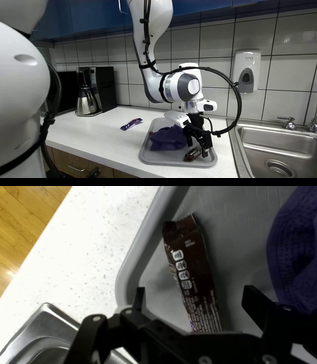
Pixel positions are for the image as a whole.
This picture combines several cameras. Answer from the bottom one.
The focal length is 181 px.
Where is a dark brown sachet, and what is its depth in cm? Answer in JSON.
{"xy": [193, 267], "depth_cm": 14.3}
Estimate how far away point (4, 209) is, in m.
1.085
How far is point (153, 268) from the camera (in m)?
0.178
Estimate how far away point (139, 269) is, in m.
0.174
